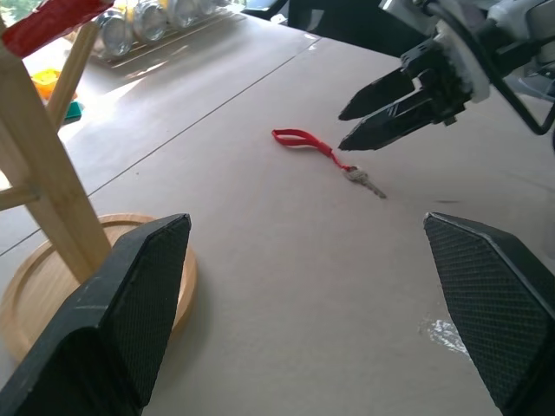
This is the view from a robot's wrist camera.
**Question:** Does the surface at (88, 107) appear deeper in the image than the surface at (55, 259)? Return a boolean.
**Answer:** true

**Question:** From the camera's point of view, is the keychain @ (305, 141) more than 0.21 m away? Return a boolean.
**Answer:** true

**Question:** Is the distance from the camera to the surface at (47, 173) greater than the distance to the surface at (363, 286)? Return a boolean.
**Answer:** false

